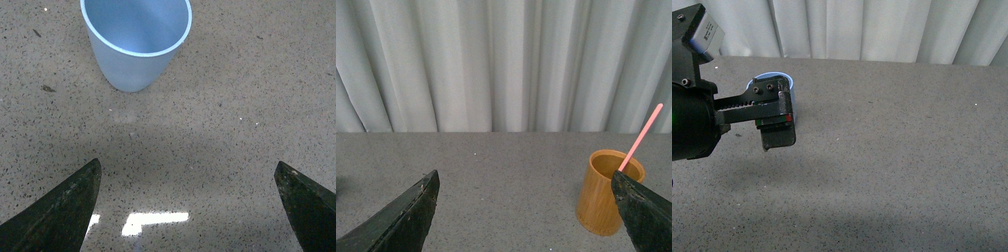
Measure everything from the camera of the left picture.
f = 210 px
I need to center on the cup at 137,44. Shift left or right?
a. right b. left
b
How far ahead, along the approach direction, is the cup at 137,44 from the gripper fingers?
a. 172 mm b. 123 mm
a
